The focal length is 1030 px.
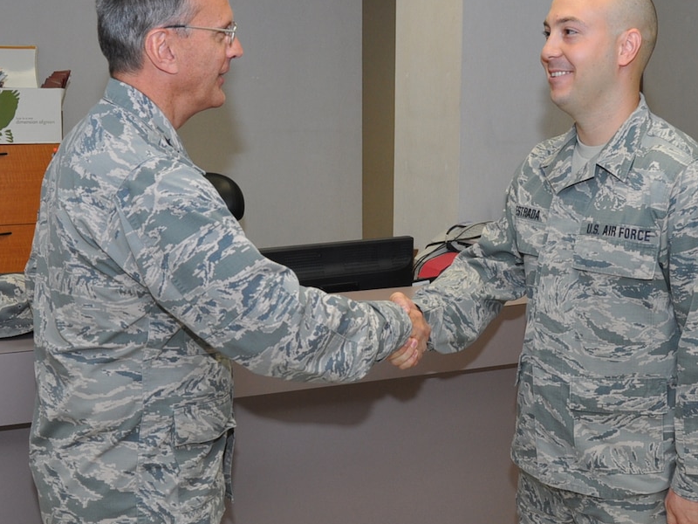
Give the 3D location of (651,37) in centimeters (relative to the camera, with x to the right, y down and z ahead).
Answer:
(59, -43, 199)

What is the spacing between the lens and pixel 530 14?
388 cm

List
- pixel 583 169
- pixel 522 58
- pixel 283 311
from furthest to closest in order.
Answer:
pixel 522 58 > pixel 583 169 > pixel 283 311

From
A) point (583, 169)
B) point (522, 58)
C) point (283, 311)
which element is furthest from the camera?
point (522, 58)

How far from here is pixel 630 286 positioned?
6.24ft

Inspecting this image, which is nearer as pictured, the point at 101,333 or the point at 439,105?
the point at 101,333

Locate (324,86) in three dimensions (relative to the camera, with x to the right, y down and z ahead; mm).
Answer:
(-128, -918, 5452)

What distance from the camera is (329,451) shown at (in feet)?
7.95

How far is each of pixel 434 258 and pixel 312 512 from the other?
81 centimetres

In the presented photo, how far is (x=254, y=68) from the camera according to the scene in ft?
17.3

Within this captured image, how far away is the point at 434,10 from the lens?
3.94 metres

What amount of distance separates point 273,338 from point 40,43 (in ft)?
12.0

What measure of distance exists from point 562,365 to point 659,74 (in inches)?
167

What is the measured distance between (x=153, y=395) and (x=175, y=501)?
0.18 metres

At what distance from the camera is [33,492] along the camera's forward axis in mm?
2132

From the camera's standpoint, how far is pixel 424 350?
2.09 meters

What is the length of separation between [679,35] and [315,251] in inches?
153

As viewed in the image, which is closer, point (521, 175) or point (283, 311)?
point (283, 311)

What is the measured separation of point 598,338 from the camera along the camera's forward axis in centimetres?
192

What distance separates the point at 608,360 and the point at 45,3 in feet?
12.2

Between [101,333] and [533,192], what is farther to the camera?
[533,192]

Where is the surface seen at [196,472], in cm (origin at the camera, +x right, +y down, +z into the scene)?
(-26, 36, 174)

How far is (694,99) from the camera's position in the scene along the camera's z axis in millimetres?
5576
